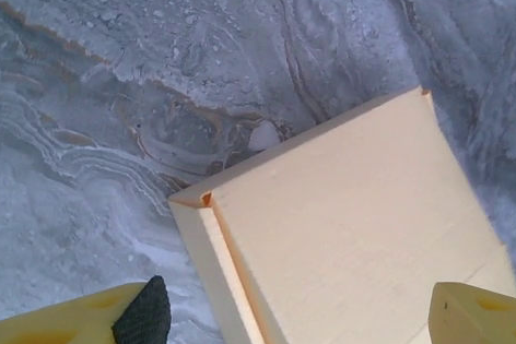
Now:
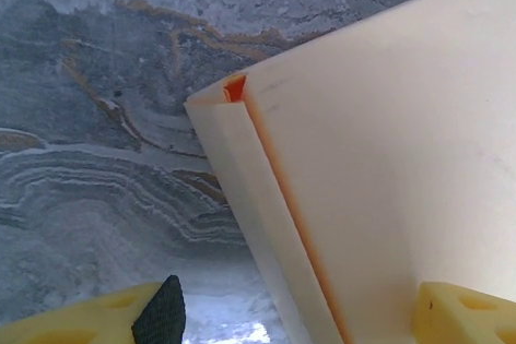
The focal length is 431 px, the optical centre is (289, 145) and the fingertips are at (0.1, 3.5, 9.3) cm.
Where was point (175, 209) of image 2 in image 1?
[156, 194]
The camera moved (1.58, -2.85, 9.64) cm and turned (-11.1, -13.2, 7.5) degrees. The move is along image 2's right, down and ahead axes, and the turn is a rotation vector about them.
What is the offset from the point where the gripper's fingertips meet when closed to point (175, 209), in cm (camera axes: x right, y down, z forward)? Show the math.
Match in image 1: (156, 194)
Lens distortion: small
Corrected for the turn = (156, 194) rotated by (11.1, 13.2, -7.5) degrees = (261, 120)
Shift in y = 120 − 209 = -89 px
Pixels from centre = 120 − 145 = -25 px
Depth = (focal length × move down − pixels from centre × move ahead) ÷ shift = (431 × (-2.85) − (-25) × 9.64) ÷ (-89) = (-1228.35 − (-241)) ÷ (-89) = -987.35 ÷ (-89) = 11.1 cm
Right of the camera = (x − centre x) × depth ÷ focal length = (175 − 289) × 11.1 ÷ 431 = -2.9 cm
Down from the camera = (y − centre y) × depth ÷ focal length = (209 − 145) × 11.1 ÷ 431 = 1.6 cm
Offset = (right, down, depth) − fingertips = (-2.9, 1.6, 11.1) − (0.1, 3.5, 9.3) = (-3.0, -1.9, 1.8) cm
Would the fingertips close on that exact spot? no
